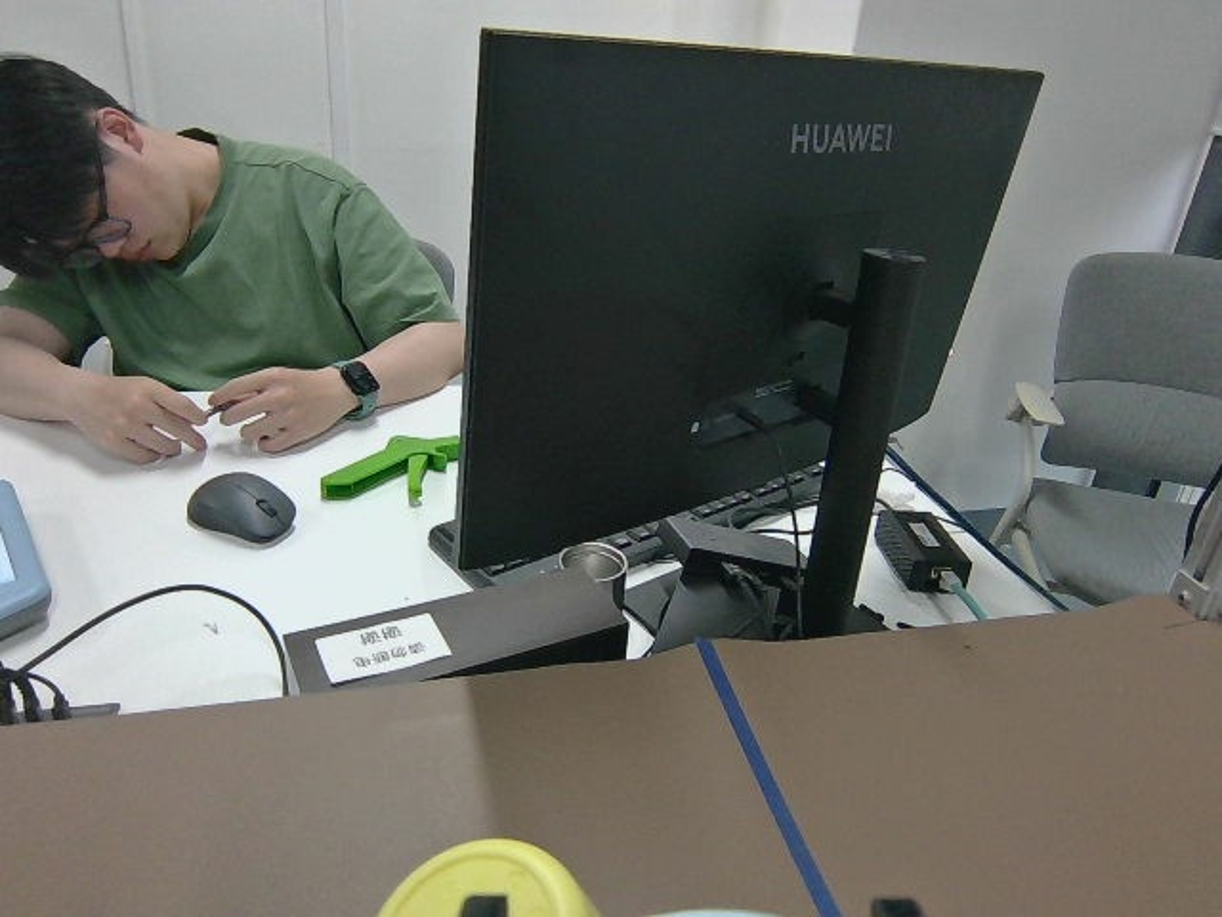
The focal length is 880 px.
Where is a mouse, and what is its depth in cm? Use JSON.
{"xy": [241, 505], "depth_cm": 81.3}
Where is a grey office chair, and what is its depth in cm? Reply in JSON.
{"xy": [1137, 404], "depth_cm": 169.8}
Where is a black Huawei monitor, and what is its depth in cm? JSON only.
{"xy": [724, 289], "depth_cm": 57.3}
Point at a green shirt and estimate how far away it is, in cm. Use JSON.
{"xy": [210, 249], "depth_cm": 114.6}
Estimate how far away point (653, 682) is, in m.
0.527
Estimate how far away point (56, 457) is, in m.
0.916
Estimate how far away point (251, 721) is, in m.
0.476
